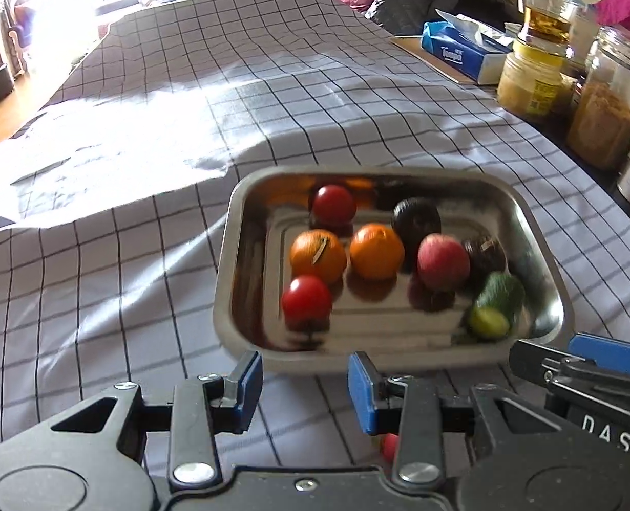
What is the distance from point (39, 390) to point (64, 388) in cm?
2.4

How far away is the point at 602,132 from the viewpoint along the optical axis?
14.77 inches

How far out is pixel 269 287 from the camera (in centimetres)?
27.7

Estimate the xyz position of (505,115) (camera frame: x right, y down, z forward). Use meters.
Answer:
(0.265, -0.198, 0.462)

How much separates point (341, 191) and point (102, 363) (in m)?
0.226

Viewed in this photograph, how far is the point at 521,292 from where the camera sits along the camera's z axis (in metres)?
0.239

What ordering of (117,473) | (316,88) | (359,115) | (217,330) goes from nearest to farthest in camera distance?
(117,473)
(217,330)
(359,115)
(316,88)

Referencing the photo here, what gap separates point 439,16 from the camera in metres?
0.775

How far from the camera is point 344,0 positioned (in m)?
1.865

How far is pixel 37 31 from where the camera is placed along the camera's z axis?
8.806ft

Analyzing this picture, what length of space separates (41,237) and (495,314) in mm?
384

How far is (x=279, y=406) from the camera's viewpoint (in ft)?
0.727

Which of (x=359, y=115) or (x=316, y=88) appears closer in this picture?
(x=359, y=115)

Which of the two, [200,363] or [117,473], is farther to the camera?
[200,363]

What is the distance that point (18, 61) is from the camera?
2665mm

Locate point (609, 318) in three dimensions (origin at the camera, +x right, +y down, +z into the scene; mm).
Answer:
(260, 52, 259)

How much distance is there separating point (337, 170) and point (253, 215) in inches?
3.16

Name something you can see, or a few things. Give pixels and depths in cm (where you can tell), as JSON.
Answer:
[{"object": "reddish apple", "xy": [442, 262], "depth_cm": 25.8}, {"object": "steel tray", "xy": [546, 256], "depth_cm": 26.1}, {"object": "checked tablecloth", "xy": [151, 143], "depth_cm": 40.1}, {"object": "small red fruit", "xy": [390, 447]}, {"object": "blue tissue box", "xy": [464, 51], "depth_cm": 51.7}]
